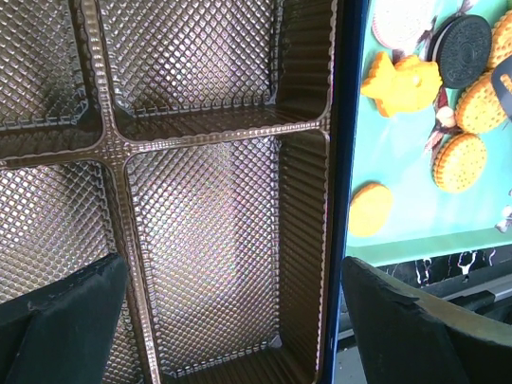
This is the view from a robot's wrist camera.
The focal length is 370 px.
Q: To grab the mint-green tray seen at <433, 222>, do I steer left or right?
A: Relative to the gripper, the mint-green tray seen at <433, 222> is on the right.
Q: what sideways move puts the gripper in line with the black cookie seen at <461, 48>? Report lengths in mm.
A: Compared with the fingertips, the black cookie seen at <461, 48> sits off to the side by 148 mm to the right.
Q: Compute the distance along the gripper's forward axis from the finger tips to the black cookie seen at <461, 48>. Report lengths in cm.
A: The black cookie seen at <461, 48> lies ahead of the gripper tips, along the gripper axis, by 16.1 cm.
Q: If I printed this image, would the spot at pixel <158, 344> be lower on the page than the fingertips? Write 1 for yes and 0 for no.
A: 1.
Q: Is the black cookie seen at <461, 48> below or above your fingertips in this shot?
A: The black cookie seen at <461, 48> appears above the fingertips in the shot.
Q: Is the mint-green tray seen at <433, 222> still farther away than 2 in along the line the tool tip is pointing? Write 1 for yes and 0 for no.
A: 1
